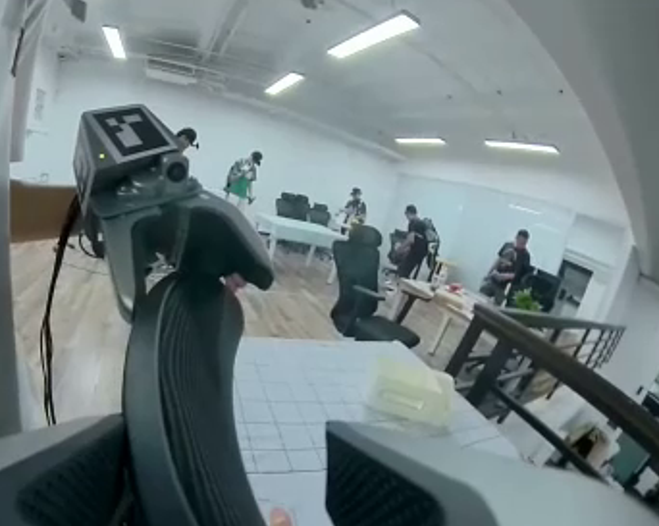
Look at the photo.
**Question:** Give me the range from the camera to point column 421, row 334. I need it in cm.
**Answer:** Approximately 429.1 centimetres.

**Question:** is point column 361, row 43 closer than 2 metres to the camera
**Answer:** No.

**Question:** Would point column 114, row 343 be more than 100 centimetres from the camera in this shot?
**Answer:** Yes.

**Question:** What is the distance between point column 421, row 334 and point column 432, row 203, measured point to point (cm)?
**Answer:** Approximately 438.3 centimetres.

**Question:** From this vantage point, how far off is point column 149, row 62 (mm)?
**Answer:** Approximately 4558 millimetres.

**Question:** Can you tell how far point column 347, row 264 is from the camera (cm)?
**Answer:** Approximately 262.4 centimetres.

